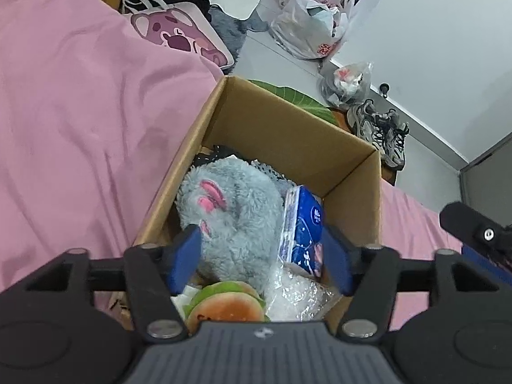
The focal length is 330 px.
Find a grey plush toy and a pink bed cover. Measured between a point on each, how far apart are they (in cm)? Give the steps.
Grey plush toy: at (235, 203), depth: about 24.0 cm
Pink bed cover: at (46, 122), depth: about 26.0 cm
Offset in the image plane: about 19.1 cm
Depth offset = 26.0 - 24.0 = 2.0 cm
Straight-line distance = sqrt(offset in the image plane^2 + depth offset^2) = sqrt(19.1^2 + 2.0^2) = 19.2 cm
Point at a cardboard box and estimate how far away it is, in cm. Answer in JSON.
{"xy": [242, 117], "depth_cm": 29.7}
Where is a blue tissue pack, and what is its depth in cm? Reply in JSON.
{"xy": [300, 244], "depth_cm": 25.6}
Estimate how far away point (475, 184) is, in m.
1.374
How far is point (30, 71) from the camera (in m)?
0.273
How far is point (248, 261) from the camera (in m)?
0.220
